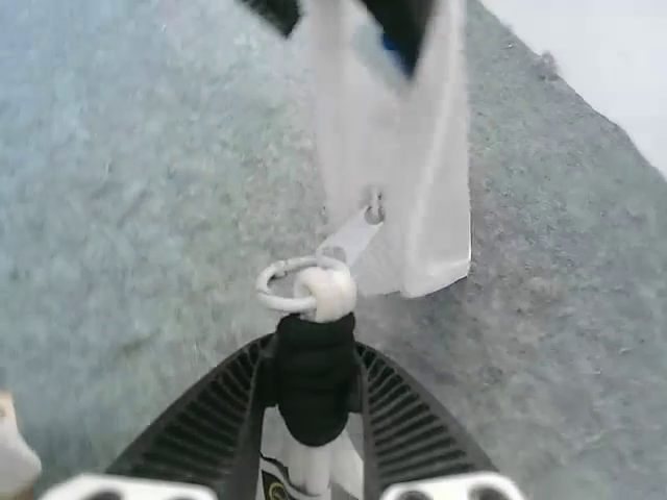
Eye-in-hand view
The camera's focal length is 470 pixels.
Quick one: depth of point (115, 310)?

243 mm

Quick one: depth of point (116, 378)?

227 mm

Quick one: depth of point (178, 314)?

249 mm

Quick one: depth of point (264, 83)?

351 mm

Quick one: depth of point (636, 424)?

273 mm

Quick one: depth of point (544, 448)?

255 mm

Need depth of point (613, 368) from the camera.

289 mm

